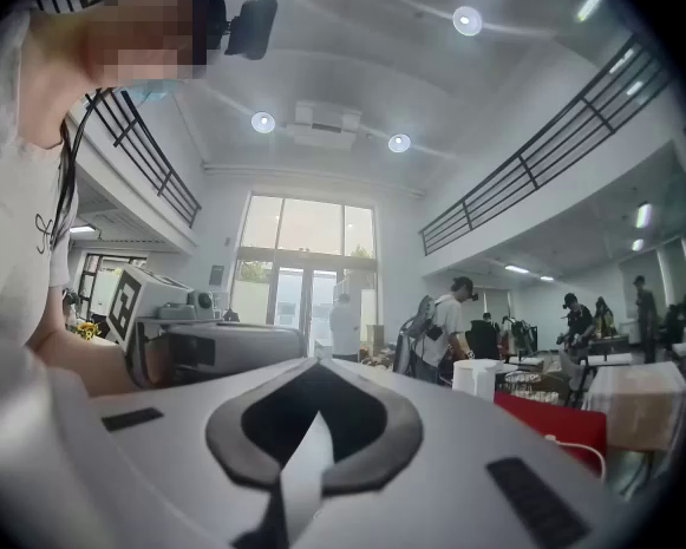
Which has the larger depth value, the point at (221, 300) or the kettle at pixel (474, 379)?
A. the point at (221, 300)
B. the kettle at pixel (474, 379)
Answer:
A. the point at (221, 300)
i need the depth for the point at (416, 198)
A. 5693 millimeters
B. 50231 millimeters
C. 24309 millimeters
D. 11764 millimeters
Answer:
A. 5693 millimeters
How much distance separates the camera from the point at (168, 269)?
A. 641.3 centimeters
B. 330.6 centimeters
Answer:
B. 330.6 centimeters
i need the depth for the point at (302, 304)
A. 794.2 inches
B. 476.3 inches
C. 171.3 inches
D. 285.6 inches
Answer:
C. 171.3 inches
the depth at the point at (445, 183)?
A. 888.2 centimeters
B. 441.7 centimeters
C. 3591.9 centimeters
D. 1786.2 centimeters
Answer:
B. 441.7 centimeters
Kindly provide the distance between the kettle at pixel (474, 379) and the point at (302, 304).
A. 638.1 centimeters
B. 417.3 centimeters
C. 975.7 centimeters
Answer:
B. 417.3 centimeters
